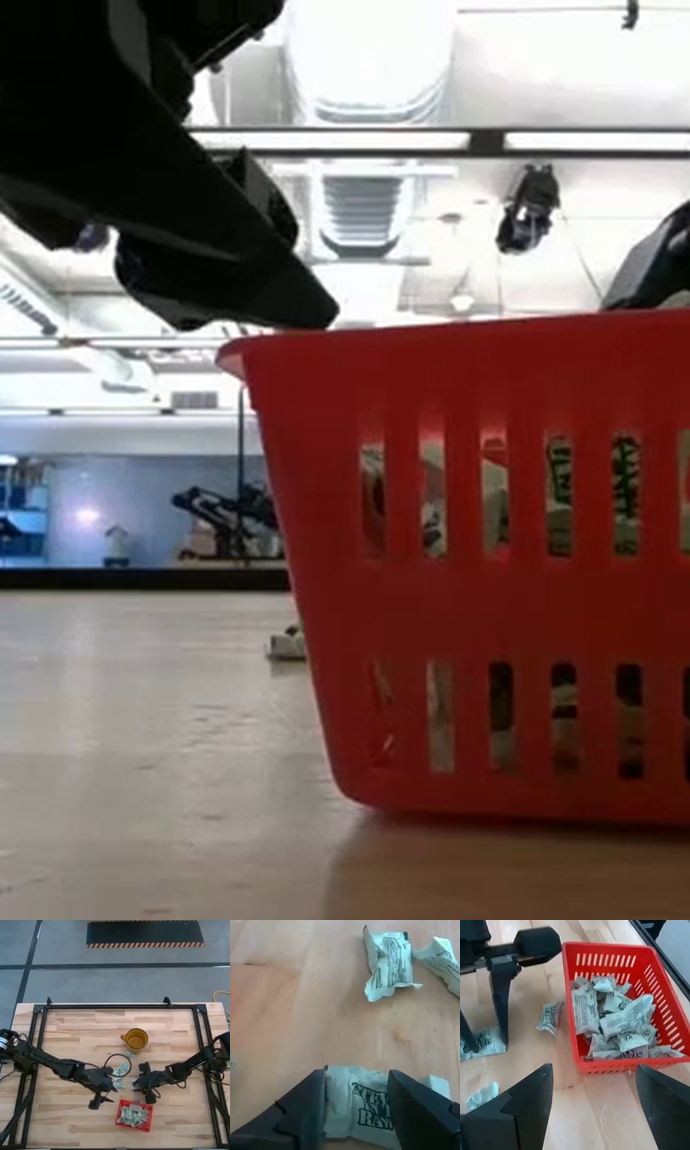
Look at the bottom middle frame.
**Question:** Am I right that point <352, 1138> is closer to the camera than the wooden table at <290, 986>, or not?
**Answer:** yes

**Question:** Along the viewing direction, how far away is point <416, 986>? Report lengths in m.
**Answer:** The camera is 0.132 meters from point <416, 986>.

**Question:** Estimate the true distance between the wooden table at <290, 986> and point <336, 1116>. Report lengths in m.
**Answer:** They're about 0.072 meters apart.

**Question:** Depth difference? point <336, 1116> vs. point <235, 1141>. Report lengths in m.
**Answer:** Close to 0.067 meters.

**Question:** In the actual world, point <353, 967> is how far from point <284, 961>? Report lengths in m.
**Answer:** About 0.039 meters apart.

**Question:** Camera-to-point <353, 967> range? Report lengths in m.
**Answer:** Roughly 0.146 meters.

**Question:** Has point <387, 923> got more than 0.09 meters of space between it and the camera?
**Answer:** yes

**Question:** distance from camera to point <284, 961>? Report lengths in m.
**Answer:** It's about 0.145 meters away.

